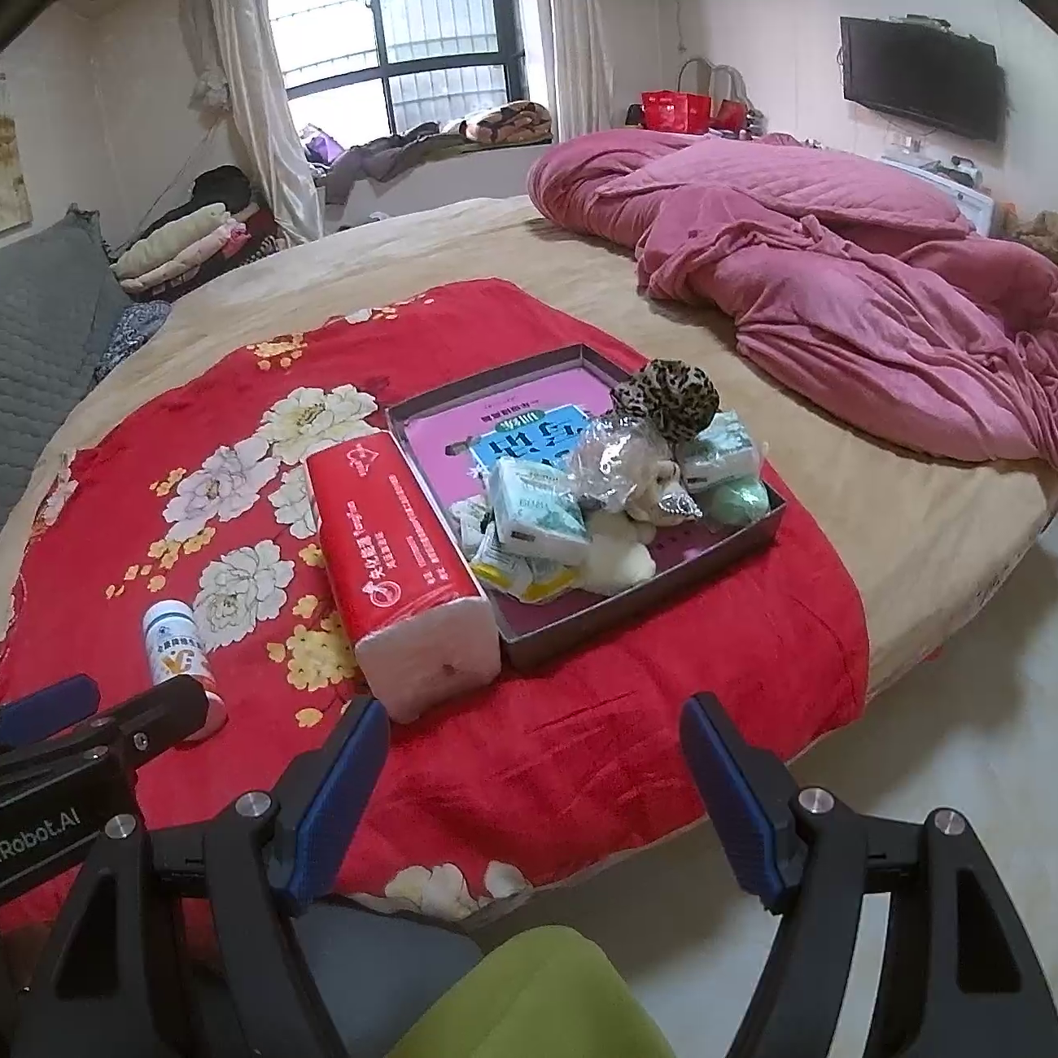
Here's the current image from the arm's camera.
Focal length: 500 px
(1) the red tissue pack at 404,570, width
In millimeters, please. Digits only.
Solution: 71
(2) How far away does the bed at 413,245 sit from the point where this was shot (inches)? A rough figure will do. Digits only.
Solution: 42
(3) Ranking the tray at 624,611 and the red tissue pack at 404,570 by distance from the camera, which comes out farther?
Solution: tray
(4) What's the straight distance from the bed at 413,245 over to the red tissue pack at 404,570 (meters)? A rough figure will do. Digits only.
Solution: 1.20
